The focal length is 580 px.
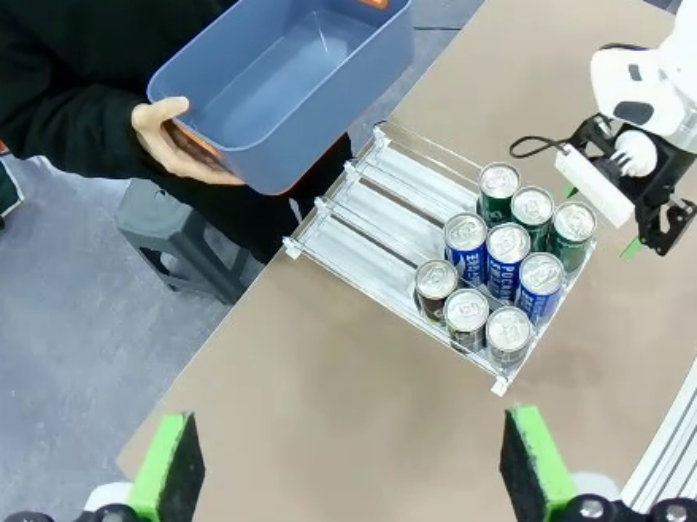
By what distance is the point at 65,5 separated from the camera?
22.10 inches

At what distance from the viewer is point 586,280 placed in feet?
2.440

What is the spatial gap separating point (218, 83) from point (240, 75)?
0.034 m

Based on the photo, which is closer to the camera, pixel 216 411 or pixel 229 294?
pixel 216 411

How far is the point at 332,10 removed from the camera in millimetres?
693

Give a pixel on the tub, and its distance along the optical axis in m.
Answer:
[288, 64], 0.688 m

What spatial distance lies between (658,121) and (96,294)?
6.573 ft

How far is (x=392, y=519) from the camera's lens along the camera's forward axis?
68.1 cm

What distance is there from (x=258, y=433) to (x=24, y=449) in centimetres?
155.5

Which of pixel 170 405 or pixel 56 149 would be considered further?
pixel 170 405

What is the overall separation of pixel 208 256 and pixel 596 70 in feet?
4.499

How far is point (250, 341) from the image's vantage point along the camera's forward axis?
0.818 m

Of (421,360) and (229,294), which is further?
(229,294)

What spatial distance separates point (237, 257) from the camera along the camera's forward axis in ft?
5.989

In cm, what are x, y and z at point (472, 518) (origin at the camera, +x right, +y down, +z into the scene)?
(15.5, 32.5, 65.9)

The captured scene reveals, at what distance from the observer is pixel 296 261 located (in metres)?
0.850

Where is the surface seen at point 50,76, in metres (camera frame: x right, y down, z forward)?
(-0.379, -0.230, 0.627)

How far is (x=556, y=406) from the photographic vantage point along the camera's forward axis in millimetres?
689
